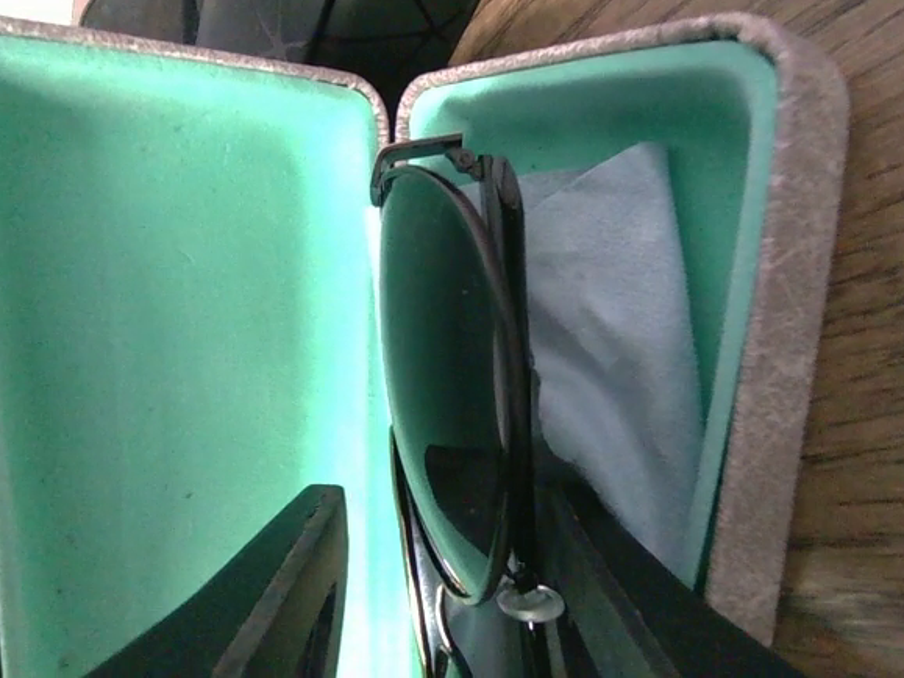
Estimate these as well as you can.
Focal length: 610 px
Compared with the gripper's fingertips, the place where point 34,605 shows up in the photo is lower.
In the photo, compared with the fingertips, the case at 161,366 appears higher.
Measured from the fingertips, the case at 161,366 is 49 millimeters away.
